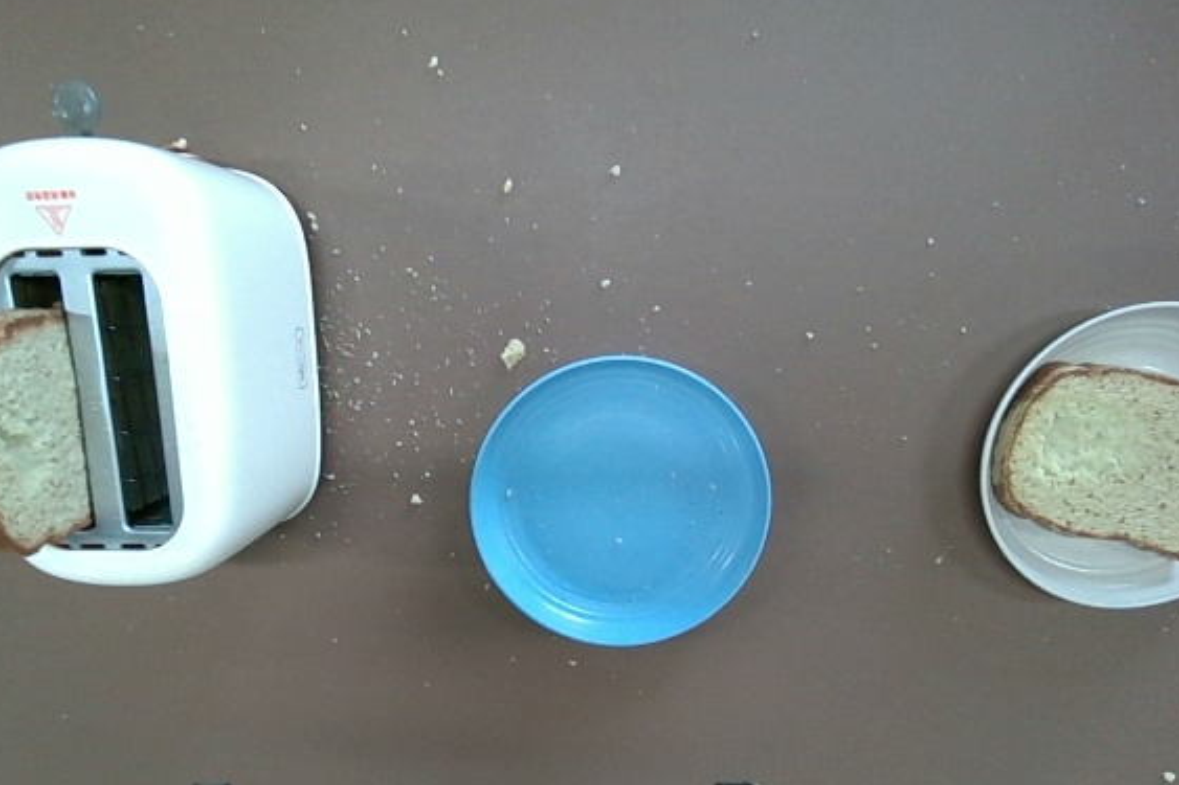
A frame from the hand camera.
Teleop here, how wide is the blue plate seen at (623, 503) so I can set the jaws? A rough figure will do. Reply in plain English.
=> The blue plate seen at (623, 503) is approximately 20 centimetres in width.
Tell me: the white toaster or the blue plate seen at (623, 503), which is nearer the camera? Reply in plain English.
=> Of the white toaster and the blue plate seen at (623, 503), the one in front from the camera's view is the white toaster.
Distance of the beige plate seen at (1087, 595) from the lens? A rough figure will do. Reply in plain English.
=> The estimated depth of the beige plate seen at (1087, 595) from the camera is 54 centimetres.
